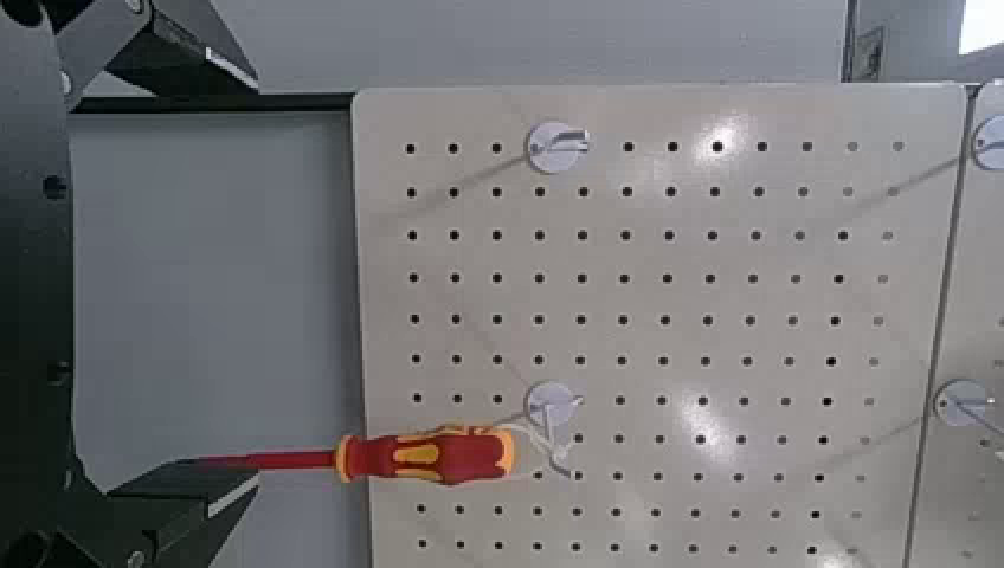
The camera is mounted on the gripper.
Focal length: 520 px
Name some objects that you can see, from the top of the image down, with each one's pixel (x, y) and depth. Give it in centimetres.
white hook: [552, 147]; 33.8 cm
white pegboard: [737, 287]; 34.7 cm
white hook: [960, 401]; 35.3 cm
white hook: [550, 405]; 36.3 cm
white pegboard: [960, 512]; 36.6 cm

